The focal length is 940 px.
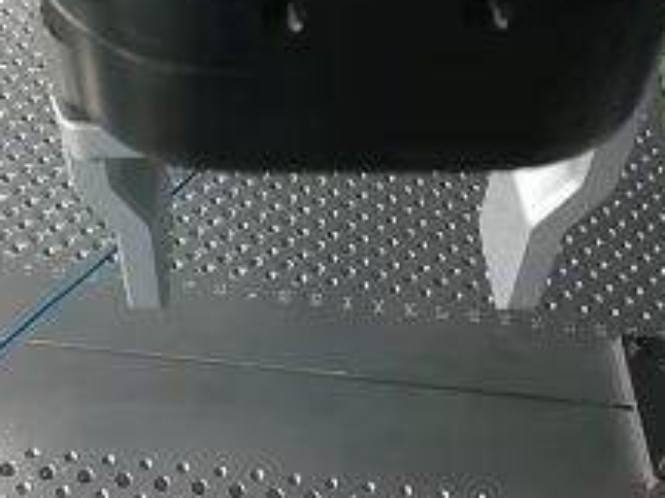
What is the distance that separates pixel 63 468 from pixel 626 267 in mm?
385

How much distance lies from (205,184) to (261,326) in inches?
4.90

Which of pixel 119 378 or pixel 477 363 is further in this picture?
pixel 477 363

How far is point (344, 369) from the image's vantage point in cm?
55.3

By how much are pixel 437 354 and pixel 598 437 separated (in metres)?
0.101

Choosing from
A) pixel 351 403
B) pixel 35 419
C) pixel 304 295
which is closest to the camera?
pixel 35 419

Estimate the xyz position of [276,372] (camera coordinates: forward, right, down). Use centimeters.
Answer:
(54.4, -3.2, 7.2)

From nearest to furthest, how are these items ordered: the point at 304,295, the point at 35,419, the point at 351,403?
the point at 35,419, the point at 351,403, the point at 304,295

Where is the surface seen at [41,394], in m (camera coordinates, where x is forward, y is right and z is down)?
(0.508, -0.160, 0.080)

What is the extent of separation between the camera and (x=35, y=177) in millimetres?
614

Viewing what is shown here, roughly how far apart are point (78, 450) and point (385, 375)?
0.592 ft

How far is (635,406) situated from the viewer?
1.858 feet

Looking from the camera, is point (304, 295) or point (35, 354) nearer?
point (35, 354)

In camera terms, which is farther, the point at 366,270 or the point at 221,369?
the point at 366,270

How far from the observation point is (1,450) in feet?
1.583

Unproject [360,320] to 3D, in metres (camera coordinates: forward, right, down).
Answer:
(0.579, 0.017, 0.044)

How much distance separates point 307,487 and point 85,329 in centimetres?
15.9

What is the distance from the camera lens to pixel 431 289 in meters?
0.604

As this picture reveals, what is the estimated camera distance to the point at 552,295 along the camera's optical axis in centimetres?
61.6

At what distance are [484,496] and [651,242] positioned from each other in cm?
24.5

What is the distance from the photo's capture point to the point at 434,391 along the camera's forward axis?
0.553 m

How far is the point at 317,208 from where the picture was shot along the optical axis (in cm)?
63.6

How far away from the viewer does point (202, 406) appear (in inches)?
20.45
